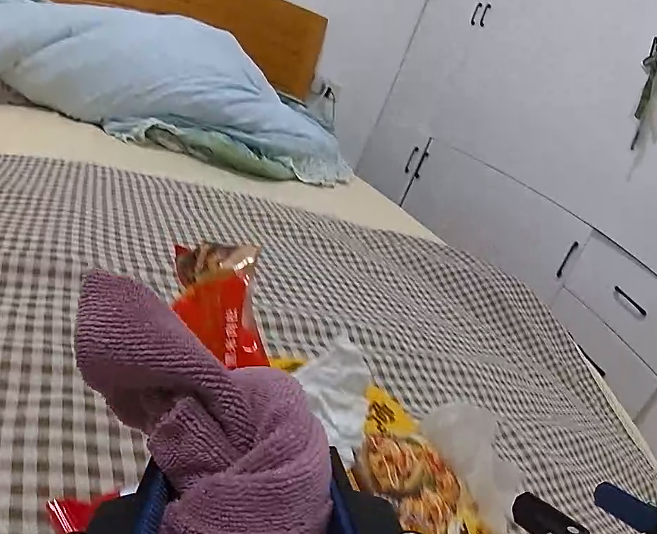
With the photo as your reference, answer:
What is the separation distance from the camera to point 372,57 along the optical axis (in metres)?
1.97

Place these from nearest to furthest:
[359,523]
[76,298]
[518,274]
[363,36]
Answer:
[359,523]
[76,298]
[518,274]
[363,36]

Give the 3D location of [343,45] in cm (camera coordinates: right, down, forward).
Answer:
(11.6, -105.2, 188.7)

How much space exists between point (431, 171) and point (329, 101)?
560mm

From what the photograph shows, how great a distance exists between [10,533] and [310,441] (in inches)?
5.49

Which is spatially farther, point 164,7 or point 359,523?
point 164,7

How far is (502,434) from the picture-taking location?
1.239ft

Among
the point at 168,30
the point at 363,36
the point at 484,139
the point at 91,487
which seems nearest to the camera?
the point at 91,487

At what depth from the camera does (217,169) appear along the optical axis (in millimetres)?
829

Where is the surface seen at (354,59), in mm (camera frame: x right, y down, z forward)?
(166, -1002, 1946)

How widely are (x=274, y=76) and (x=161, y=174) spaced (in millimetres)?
1251

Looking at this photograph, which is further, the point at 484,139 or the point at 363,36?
the point at 363,36

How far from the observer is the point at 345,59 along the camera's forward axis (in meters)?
1.92

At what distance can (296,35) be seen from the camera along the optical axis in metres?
1.72

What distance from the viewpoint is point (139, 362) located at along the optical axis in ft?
0.29

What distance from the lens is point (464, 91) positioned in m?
1.66

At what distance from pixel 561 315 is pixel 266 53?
1.47 metres

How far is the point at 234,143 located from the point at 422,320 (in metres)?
0.56

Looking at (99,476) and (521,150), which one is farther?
(521,150)

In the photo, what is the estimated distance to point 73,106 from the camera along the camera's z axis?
0.85 meters

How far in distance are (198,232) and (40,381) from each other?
31.6 cm

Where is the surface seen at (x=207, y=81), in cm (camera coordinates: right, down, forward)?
(-23.9, -41.4, 86.7)

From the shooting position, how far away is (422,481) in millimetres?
240
